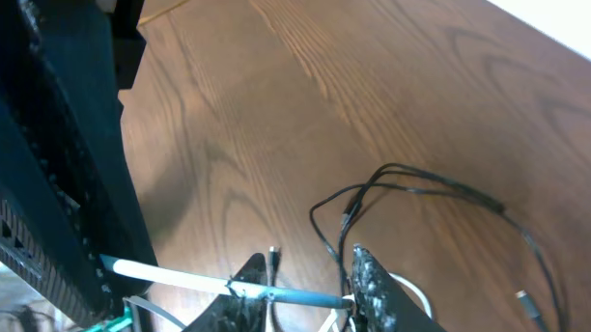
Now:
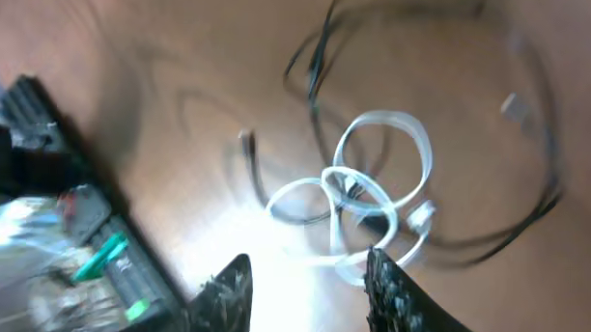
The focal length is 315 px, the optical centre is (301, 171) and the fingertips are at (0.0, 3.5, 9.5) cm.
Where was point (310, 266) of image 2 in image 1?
out of view
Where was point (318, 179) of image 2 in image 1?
[330, 313]
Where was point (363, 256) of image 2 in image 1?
out of view
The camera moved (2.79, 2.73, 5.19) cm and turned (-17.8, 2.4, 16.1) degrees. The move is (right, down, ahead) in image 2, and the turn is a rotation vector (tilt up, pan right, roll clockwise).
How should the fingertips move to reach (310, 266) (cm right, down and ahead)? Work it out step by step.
Same point in image 1: out of view, so can't triangulate
Estimated depth: about 35.2 cm
Right of the camera = (x - centre x) * depth / focal length = (310 - 301) * 35.2 / 315 = 1.0 cm
Down from the camera = (y - centre y) * depth / focal length = (266 - 171) * 35.2 / 315 = 10.6 cm
From the fingertips = (right, down, depth) - fingertips = (1.0, 10.6, 35.2) - (0.0, 3.5, 9.5) = (1.0, 7.1, 25.7) cm
Would closing now pinch that exact spot? no
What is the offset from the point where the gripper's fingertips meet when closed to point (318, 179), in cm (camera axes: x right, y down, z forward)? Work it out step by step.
Same point in image 1: (330, 313)
Lens distortion: small
Without the rotation = (330, 313) rotated by (17.8, -2.4, -16.1) degrees = (337, 197)
Parallax in x = 337 - 318 = 19 px
Pixels from centre = 337 - 301 = 36 px
Depth = (focal length * move right - pixels from centre * move ahead) / parallax = (315 * 2.79 - 36 * 5.19) / 19 = (878.85 - 186.84) / 19 = 692.01 / 19 = 36.4 cm
Right of the camera = (x - centre x) * depth / focal length = (318 - 301) * 36.4 / 315 = 2.0 cm
Down from the camera = (y - centre y) * depth / focal length = (179 - 171) * 36.4 / 315 = 0.9 cm
From the fingertips = (right, down, depth) - fingertips = (2.0, 0.9, 36.4) - (0.0, 3.5, 9.5) = (2.0, -2.6, 26.9) cm
Would closing now pinch that exact spot? no
